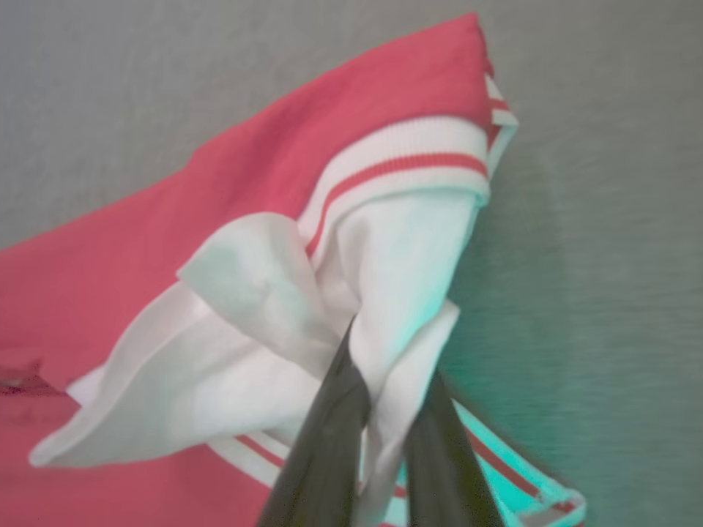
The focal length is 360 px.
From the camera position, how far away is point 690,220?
0.363 ft

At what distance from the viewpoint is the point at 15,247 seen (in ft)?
0.603

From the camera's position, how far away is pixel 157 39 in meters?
0.198

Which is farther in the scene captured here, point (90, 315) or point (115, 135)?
point (115, 135)

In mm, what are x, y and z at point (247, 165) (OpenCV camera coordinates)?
(-40, -38, 148)

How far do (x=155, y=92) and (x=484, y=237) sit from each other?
17.0 centimetres

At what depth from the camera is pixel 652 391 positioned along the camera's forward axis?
0.339 feet

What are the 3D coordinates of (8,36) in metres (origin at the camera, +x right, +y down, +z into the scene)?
(-0.231, -0.153, 0.256)

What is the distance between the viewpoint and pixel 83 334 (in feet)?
0.524

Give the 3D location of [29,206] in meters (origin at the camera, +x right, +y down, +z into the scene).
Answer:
(-0.165, -0.029, 0.195)

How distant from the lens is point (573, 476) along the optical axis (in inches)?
4.15

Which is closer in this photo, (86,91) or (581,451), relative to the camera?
(581,451)

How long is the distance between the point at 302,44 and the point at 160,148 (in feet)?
0.262

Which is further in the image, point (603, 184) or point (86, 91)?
point (86, 91)

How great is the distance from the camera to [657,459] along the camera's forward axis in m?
0.100

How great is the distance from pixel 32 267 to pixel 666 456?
26.2cm

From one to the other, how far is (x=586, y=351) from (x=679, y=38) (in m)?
0.122

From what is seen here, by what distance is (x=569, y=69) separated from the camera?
133 millimetres

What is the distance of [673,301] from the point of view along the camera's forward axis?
107 mm

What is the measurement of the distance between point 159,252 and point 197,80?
0.281 ft

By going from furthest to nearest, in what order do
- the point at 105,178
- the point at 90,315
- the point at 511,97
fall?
the point at 105,178
the point at 90,315
the point at 511,97

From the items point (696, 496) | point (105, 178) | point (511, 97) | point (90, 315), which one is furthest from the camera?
point (105, 178)

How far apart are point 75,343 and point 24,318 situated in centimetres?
3.3
